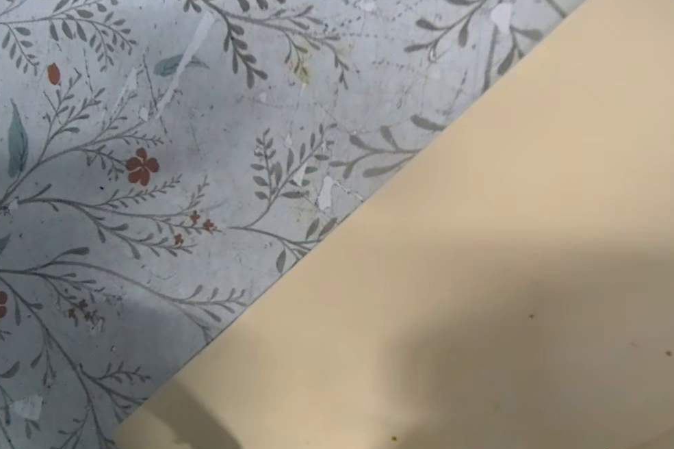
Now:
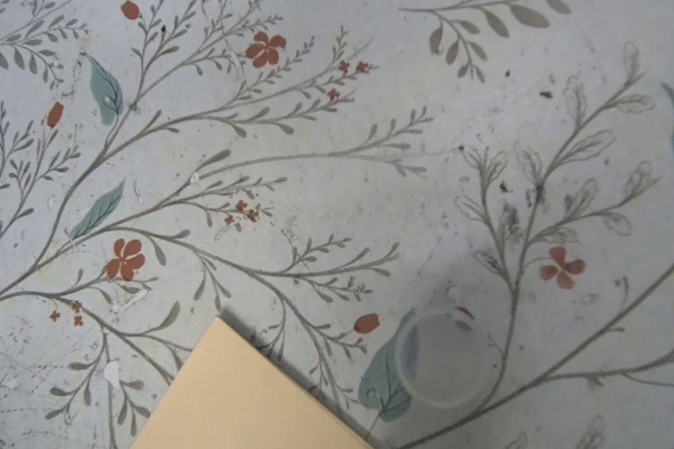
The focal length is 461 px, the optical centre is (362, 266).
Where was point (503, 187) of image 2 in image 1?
out of view
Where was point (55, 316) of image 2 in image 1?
out of view
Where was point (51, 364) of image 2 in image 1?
out of view
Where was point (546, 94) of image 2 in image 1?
out of view
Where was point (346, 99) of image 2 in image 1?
out of view
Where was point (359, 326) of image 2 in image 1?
out of view
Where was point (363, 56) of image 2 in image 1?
out of view
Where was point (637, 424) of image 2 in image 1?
out of view
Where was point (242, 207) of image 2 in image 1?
out of view
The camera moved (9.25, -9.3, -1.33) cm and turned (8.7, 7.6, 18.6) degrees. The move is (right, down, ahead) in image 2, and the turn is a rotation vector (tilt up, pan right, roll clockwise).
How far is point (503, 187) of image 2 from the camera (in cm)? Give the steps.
Same point in image 1: out of view, so can't triangulate
Depth ≈ 14.8 cm
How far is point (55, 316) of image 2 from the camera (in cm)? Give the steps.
Same point in image 1: out of view, so can't triangulate
Depth ≈ 17.5 cm
